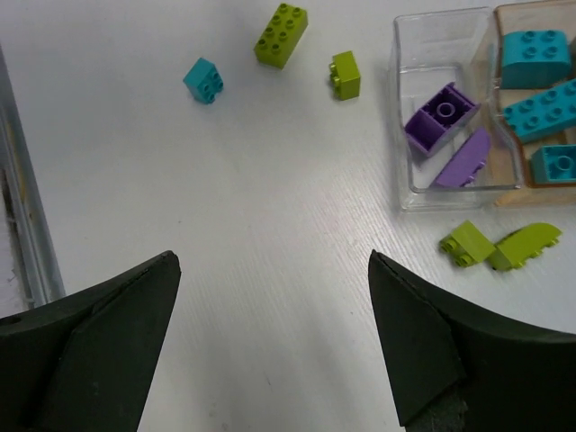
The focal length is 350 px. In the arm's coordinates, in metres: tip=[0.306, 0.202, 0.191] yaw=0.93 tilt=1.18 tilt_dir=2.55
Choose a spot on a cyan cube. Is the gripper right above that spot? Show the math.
Cyan cube: pixel (202, 80)
Going straight down, the gripper lands at: (303, 295)
Gap right in the image ≈ -0.099 m
Gap up in the image ≈ 0.208 m
Image right, in the arm's axes = (cos(yaw), sin(yaw)) = (cos(0.93), sin(0.93)) = (0.598, 0.802)
Image up, in the arm's axes = (-sin(yaw), cos(yaw)) = (-0.802, 0.598)
Move = gap right · image right + gap up · image up = -0.099 · (0.598, 0.802) + 0.208 · (-0.802, 0.598) = (-0.226, 0.045) m
Target = tip + move = (0.306, 0.202) + (-0.226, 0.045) = (0.080, 0.247) m
Distance to move = √((-0.226)² + 0.045²) = 0.230 m
Lined up (within 0.02 m)? 0.230 ≥ 0.02, so no
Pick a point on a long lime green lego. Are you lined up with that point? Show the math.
Long lime green lego: pixel (274, 47)
Going straight down, the gripper lands at: (303, 295)
Gap right in the image ≈ -0.028 m
Gap up in the image ≈ 0.250 m
Image right, in the arm's axes = (cos(yaw), sin(yaw)) = (cos(0.93), sin(0.93)) = (0.598, 0.802)
Image up, in the arm's axes = (-sin(yaw), cos(yaw)) = (-0.802, 0.598)
Move = gap right · image right + gap up · image up = -0.028 · (0.598, 0.802) + 0.250 · (-0.802, 0.598) = (-0.217, 0.127) m
Target = tip + move = (0.306, 0.202) + (-0.217, 0.127) = (0.089, 0.329) m
Distance to move = √((-0.217)² + 0.127²) = 0.251 m
Lined up (within 0.02 m)? 0.251 ≥ 0.02, so no
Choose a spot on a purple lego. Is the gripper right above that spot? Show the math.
Purple lego: pixel (461, 170)
Going straight down, the gripper lands at: (303, 295)
Gap right in the image ≈ 0.134 m
Gap up in the image ≈ 0.098 m
Image right, in the arm's axes = (cos(yaw), sin(yaw)) = (cos(0.93), sin(0.93)) = (0.598, 0.802)
Image up, in the arm's axes = (-sin(yaw), cos(yaw)) = (-0.802, 0.598)
Move = gap right · image right + gap up · image up = 0.134 · (0.598, 0.802) + 0.098 · (-0.802, 0.598) = (0.002, 0.166) m
Target = tip + move = (0.306, 0.202) + (0.002, 0.166) = (0.308, 0.368) m
Distance to move = √(0.002² + 0.166²) = 0.166 m
Lined up (within 0.02 m)? 0.166 ≥ 0.02, so no
